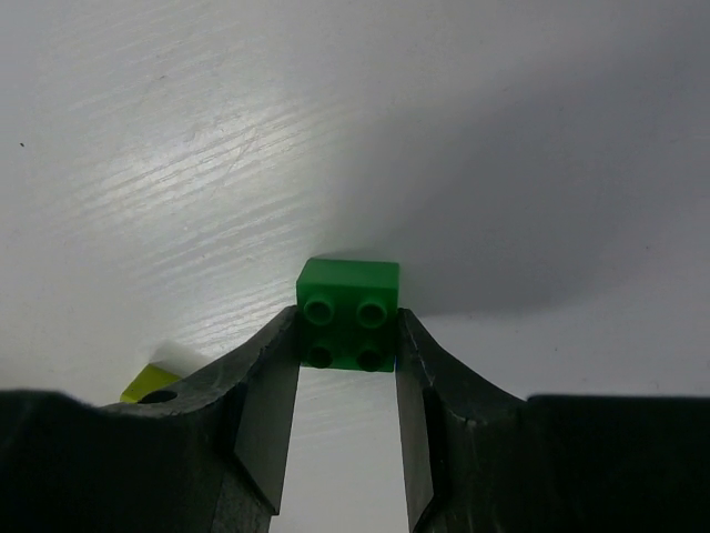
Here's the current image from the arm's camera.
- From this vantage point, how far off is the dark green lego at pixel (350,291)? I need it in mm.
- Seen from the camera, the dark green lego at pixel (350,291) lies at a depth of 132 millimeters.
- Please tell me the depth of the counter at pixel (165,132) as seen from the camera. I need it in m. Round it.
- The estimated depth of the counter at pixel (165,132) from the camera is 0.13 meters.
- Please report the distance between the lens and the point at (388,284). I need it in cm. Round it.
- Looking through the camera, the point at (388,284) is about 13 centimeters away.
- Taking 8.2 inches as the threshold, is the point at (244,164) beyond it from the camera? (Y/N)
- N
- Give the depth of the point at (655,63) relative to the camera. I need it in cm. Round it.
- The distance between the lens and the point at (655,63) is 12 centimeters.
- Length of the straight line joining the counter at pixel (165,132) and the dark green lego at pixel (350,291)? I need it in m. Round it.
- The segment joining the counter at pixel (165,132) and the dark green lego at pixel (350,291) has a length of 0.08 meters.
